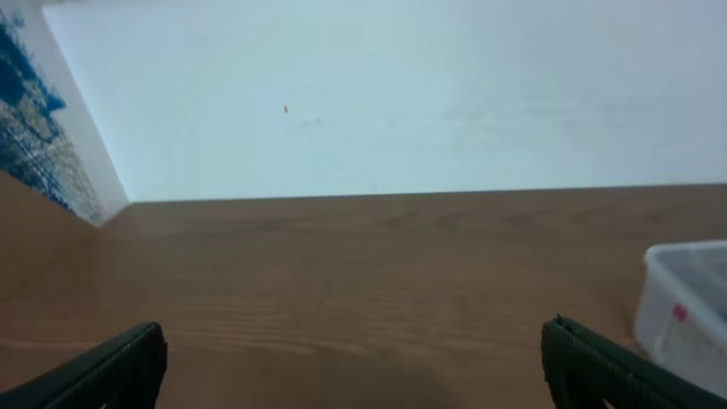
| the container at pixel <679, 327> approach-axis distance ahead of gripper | 14.8 cm |
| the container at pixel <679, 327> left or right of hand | right |
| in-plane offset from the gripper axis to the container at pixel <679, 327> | 25.0 cm right, 14.3 cm down |
